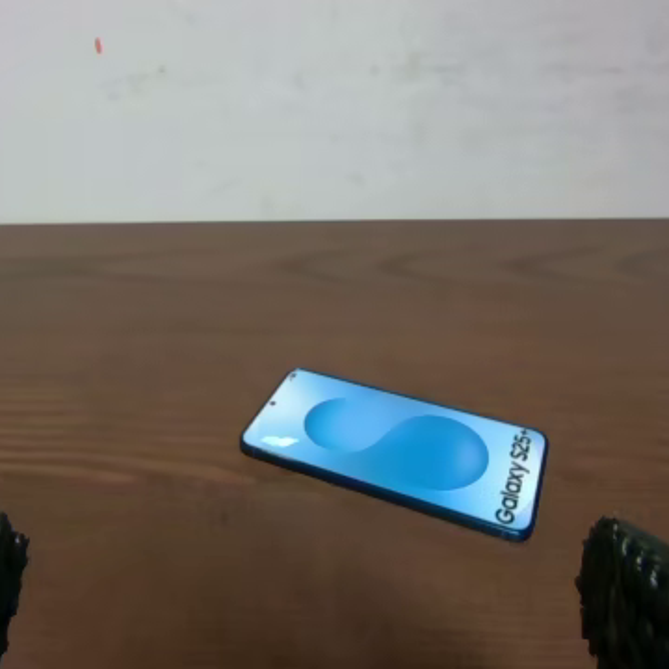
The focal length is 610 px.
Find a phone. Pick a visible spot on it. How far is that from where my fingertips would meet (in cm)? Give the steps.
Where the fingertips would meet: at (299, 549), depth ≈ 9.5 cm
Phone: at (443, 461), depth ≈ 31.7 cm
Forward = object depth - fingertip depth = 31.7 - 9.5 = 22.2 cm
Right of the fingertips ≈ 7.3 cm
Down from the fingertips ≈ 3.2 cm
Total distance = sqrt(forward^2 + right^2 + down^2) = sqrt(22.2^2 + 7.3^2 + 3.2^2) = 23.6 cm
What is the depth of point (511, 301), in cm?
46.0
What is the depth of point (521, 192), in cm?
58.3
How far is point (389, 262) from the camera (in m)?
0.519
